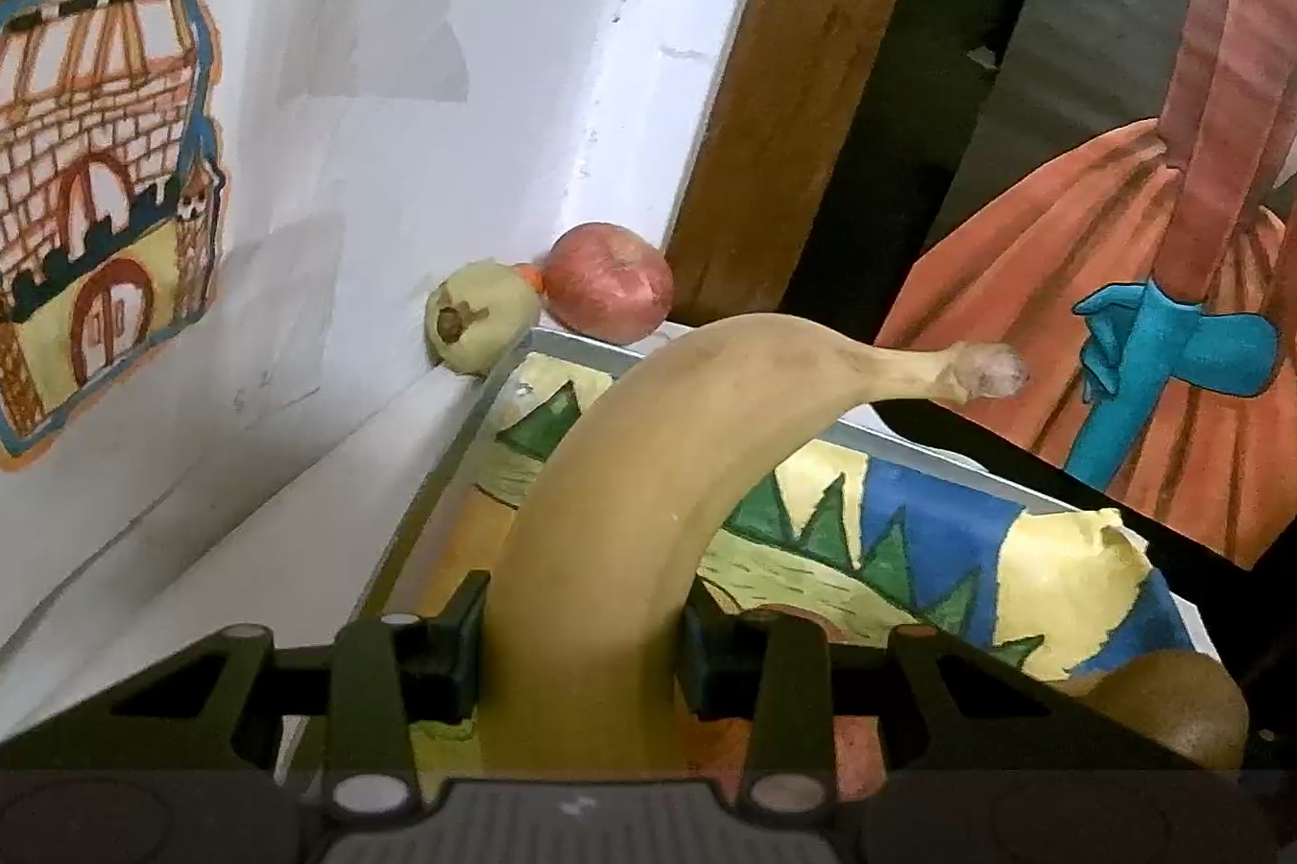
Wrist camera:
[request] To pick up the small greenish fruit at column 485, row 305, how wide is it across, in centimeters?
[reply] 5.2 centimeters
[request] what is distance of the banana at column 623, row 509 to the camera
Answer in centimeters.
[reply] 12.7 centimeters
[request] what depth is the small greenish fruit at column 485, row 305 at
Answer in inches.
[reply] 12.1 inches
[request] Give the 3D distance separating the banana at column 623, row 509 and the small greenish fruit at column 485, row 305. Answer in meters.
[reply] 0.199 meters
